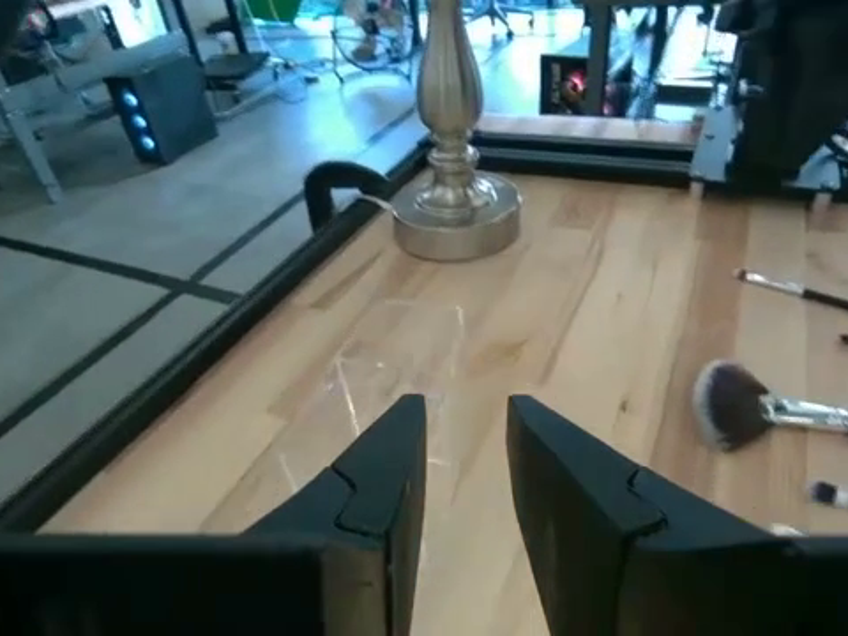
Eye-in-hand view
**Question:** Turn this photo upside down. Is the gripper then to the right or left of the slim makeup brush at 792,288?
[a] left
[b] right
**Answer:** b

**Question:** If the gripper moved left, as seen from its wrist camera, would that carry it toward the slim makeup brush at 792,288?
[a] no
[b] yes
**Answer:** a

